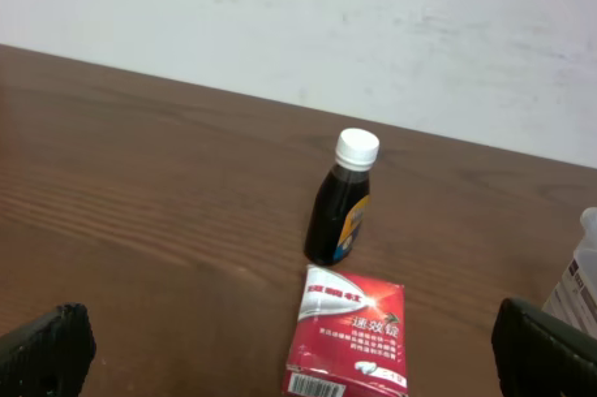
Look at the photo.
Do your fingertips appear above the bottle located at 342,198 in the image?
No.

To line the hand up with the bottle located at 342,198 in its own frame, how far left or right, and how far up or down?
The sideways and vertical offset from the gripper's axis to the bottle located at 342,198 is 4.4 cm to the right and 8.6 cm down.

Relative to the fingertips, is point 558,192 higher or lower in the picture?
In the picture, point 558,192 appears higher than the fingertips.

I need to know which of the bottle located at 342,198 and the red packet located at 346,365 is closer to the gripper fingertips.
Between the bottle located at 342,198 and the red packet located at 346,365, my fingertips are closest to the red packet.

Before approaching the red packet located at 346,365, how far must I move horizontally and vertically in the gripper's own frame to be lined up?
In the gripper frame, pointing the fingers straight at the red packet located at 346,365 calls for a shift of 3.5 cm to the right and 12.9 cm down.

